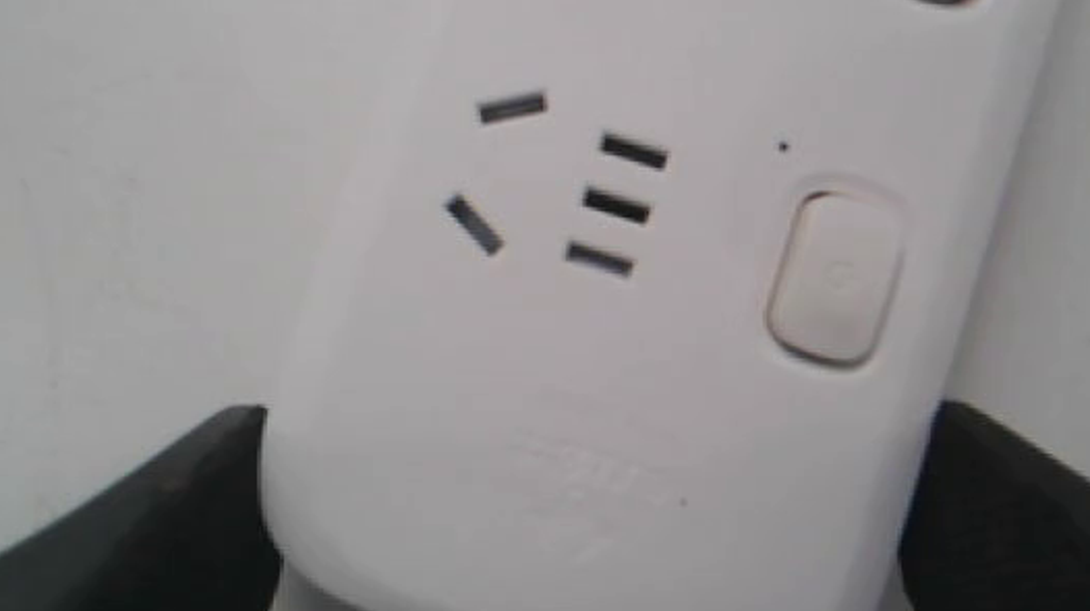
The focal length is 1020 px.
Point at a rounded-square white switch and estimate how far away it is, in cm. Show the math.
Location: (844, 251)
Opposite edges: (813, 357), (860, 199)
Apparent size = √((860 − 813)² + (357 − 199)²) = 165 px
True size ≈ 1.8 cm
Depth = focal length × true size ÷ apparent size = 1020 × 1.8 ÷ 165 = 11.1 cm
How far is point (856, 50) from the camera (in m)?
0.113
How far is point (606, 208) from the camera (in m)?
0.111
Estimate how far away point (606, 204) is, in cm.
11.1
